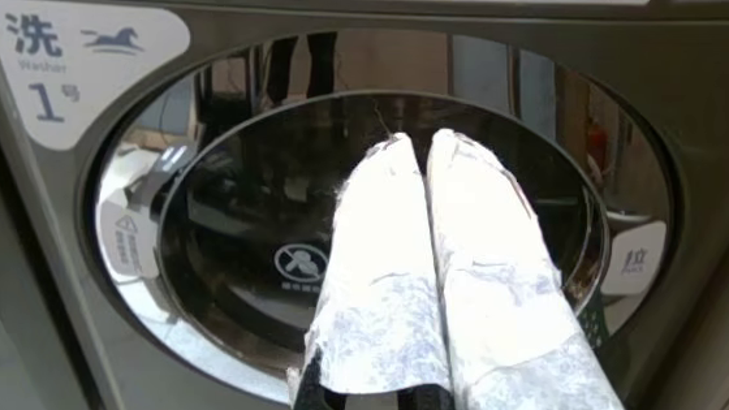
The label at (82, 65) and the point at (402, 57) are 0.238 m apart.
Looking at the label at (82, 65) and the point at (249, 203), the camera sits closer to the label at (82, 65).
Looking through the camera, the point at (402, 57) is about 0.619 m away.
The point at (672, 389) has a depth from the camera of 1.036 m.
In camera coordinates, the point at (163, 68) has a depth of 0.627 m.
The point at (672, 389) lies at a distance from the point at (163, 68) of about 0.738 m.
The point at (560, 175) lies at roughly 0.726 m from the camera.
